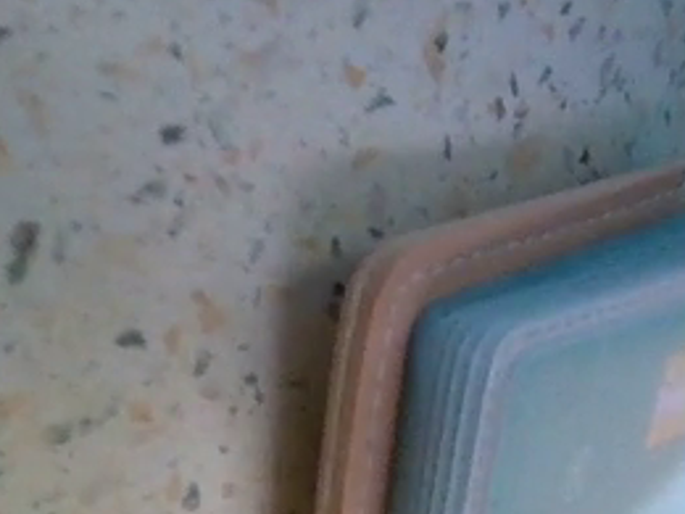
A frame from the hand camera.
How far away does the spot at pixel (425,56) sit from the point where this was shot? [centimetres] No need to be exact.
10cm

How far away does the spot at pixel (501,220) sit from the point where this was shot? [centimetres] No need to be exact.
10cm

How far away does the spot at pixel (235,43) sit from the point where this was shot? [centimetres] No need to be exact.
8cm

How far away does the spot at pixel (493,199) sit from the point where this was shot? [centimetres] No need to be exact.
11cm

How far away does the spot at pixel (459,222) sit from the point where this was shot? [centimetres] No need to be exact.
10cm

